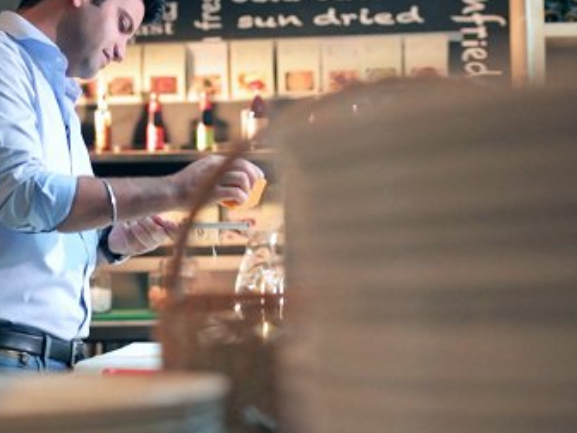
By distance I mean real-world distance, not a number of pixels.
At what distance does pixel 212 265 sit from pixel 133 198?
13.5 feet

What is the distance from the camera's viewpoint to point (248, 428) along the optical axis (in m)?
0.93

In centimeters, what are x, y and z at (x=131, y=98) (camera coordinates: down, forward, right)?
(-61, 710, -82)

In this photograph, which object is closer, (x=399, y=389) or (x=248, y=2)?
(x=399, y=389)

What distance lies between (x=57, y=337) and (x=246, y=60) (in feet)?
14.4

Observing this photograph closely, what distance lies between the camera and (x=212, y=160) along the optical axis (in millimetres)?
2421

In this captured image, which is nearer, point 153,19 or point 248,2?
point 153,19

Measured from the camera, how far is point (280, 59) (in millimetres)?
7134

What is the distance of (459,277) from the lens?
0.56 metres

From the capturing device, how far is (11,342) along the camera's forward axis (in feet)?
9.11

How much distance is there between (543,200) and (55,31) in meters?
2.83

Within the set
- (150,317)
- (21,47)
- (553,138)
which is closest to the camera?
(553,138)

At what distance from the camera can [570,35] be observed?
5.84 metres

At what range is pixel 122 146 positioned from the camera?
709 centimetres

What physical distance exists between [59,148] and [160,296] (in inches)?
82.2

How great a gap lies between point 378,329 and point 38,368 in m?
2.30

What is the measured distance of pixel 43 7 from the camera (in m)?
3.25

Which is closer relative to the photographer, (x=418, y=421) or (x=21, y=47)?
(x=418, y=421)

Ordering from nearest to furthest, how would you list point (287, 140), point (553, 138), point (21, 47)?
point (553, 138), point (287, 140), point (21, 47)

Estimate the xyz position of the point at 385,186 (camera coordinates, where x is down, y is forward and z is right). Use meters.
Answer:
(-0.01, 0.58, 0.04)

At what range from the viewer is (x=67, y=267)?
9.57ft

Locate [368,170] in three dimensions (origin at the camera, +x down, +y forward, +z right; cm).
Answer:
(-2, 59, 3)

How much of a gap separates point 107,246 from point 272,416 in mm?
2379
